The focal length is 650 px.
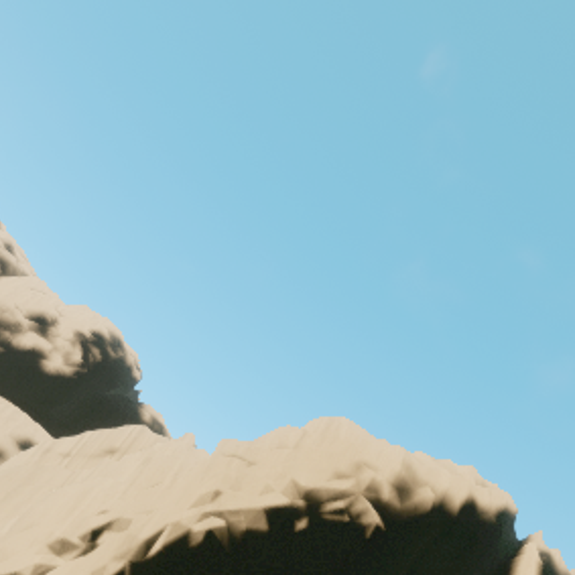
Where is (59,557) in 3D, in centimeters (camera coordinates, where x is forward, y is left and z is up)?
(1908, 700, -843)

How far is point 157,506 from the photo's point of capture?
2000 cm

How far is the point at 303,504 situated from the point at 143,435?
977 inches

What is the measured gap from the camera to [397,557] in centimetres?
2079

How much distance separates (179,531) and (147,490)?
4.60 metres

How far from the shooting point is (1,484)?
3551 centimetres

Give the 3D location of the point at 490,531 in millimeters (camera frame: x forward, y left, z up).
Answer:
(23182, -7181, -8912)

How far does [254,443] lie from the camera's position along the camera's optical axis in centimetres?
2318

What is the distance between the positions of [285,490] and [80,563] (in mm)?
6533

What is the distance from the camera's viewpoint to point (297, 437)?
23.1 meters

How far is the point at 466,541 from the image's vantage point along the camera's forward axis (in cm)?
2207

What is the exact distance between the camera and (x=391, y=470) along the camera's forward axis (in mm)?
21609

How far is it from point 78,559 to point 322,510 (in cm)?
755

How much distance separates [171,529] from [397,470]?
7.94m

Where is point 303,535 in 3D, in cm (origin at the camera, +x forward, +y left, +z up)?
(1964, -45, -780)

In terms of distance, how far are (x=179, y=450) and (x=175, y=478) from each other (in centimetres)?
1141

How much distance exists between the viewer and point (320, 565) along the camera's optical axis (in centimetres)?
1940

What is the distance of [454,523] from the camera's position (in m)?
21.7
